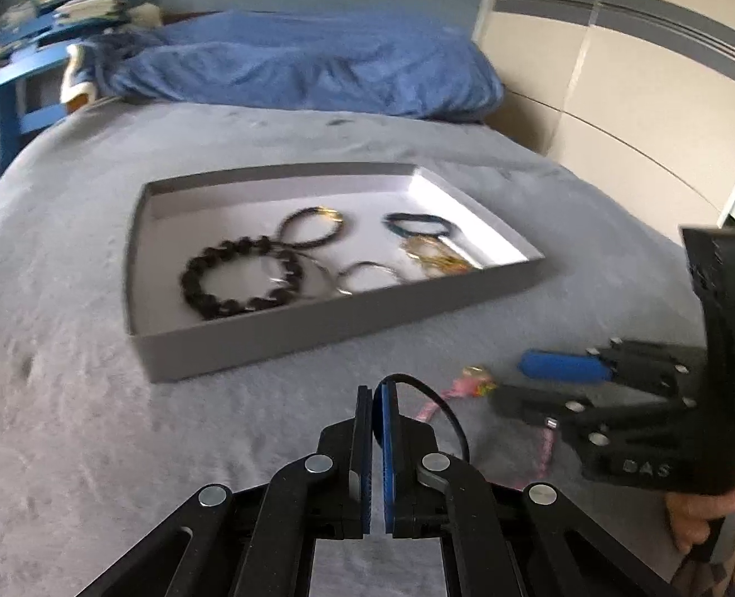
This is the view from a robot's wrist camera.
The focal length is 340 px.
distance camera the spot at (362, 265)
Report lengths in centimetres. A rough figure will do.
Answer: 25
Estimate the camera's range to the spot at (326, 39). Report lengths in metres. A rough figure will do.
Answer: 0.89
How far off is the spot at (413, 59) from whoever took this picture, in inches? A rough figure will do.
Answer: 35
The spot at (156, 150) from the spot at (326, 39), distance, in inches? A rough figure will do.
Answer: 32
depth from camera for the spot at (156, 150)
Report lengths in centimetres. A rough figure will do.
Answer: 41
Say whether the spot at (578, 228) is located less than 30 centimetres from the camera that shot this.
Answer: Nope.
